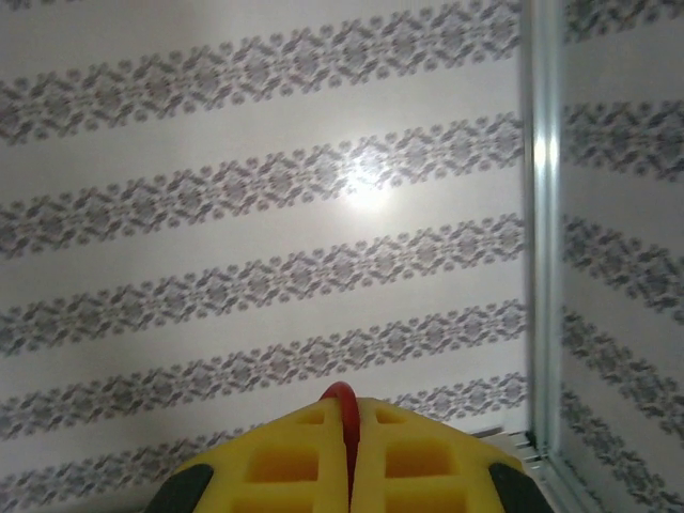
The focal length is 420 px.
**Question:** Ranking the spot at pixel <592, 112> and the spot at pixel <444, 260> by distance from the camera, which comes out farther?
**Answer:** spot at pixel <444, 260>

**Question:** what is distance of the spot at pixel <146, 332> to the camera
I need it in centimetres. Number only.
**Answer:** 59

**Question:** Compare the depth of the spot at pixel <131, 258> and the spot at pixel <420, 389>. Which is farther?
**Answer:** spot at pixel <420, 389>

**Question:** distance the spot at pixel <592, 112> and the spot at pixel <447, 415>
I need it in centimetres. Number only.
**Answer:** 49

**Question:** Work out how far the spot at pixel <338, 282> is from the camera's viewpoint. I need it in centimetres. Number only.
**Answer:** 59

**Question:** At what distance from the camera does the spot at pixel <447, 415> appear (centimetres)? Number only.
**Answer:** 69

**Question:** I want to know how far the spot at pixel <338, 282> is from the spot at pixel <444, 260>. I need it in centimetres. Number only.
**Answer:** 15

